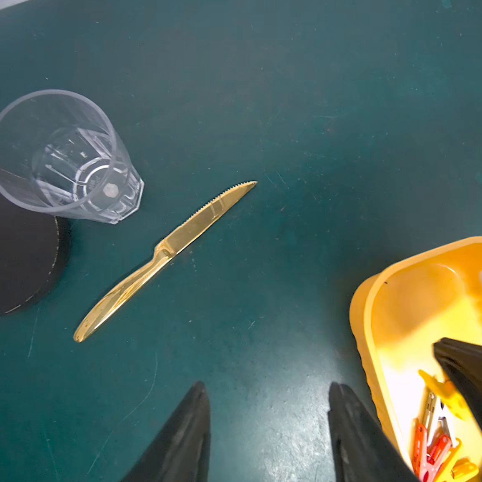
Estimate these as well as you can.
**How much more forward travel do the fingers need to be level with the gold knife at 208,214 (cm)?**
Roughly 20.6 centimeters ahead of the tips.

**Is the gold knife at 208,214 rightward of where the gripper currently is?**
No.

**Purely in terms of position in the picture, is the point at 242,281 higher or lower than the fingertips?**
The point at 242,281 is higher in the picture.

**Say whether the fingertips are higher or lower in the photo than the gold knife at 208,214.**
In the photo, the fingertips appear lower than the gold knife at 208,214.

